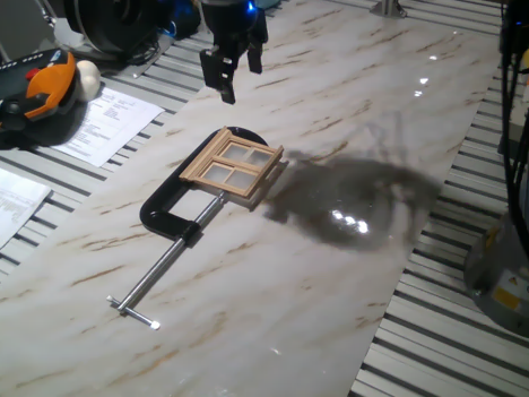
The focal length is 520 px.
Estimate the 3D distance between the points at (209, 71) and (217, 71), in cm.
1.3
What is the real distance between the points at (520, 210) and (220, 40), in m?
0.473
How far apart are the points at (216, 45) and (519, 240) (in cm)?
49.9
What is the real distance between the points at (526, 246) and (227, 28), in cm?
49.8
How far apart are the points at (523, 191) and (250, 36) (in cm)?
44.5
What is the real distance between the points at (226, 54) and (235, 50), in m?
0.017
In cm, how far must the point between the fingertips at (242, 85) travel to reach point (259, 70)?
4.0
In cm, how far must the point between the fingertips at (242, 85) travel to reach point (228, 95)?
5.0
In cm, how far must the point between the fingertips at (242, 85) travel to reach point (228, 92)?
5.1
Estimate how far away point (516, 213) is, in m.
0.703
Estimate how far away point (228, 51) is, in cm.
74.5
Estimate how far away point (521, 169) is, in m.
0.721
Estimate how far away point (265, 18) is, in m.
0.800
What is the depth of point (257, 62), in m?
0.843
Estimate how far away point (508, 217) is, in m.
0.716
